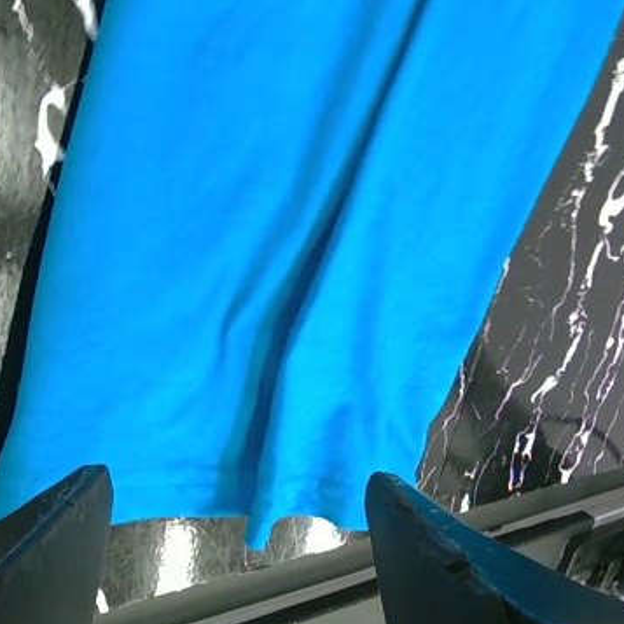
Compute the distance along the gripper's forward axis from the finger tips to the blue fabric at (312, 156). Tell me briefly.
I'd say 13.7 centimeters.

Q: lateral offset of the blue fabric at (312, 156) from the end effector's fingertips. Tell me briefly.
About 2.4 centimeters right, I think.

